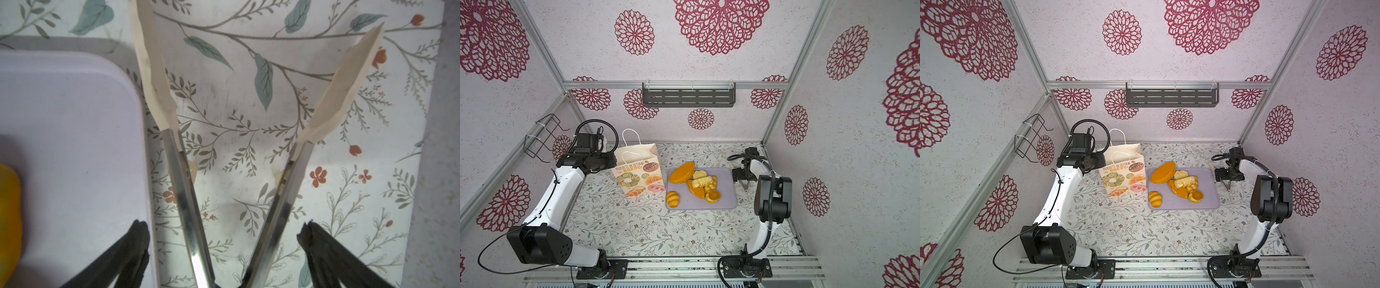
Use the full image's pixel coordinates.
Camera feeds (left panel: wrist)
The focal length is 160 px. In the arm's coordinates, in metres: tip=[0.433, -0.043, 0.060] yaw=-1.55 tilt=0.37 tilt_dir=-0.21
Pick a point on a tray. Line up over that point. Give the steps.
Tray: at (74, 125)
Spot straight below the gripper: (222, 197)
Offset right in the image ≈ -0.108 m
Offset up in the image ≈ 0.057 m
Image right, in the arm's axes = (cos(yaw), sin(yaw)) = (cos(-1.55), sin(-1.55)) = (0.021, -1.000)
Image up, in the arm's axes = (-sin(yaw), cos(yaw)) = (1.000, 0.021)
Move = offset right · image right + offset up · image up = -0.108 · (0.021, -1.000) + 0.057 · (1.000, 0.021) = (0.055, 0.109) m
New position = tip + move = (0.433, -0.043) + (0.055, 0.109) = (0.488, 0.066) m
Length of the move = √(0.055² + 0.109²) = 0.122 m
Lined up already (within 0.02 m)? 0.122 ≥ 0.02, so no
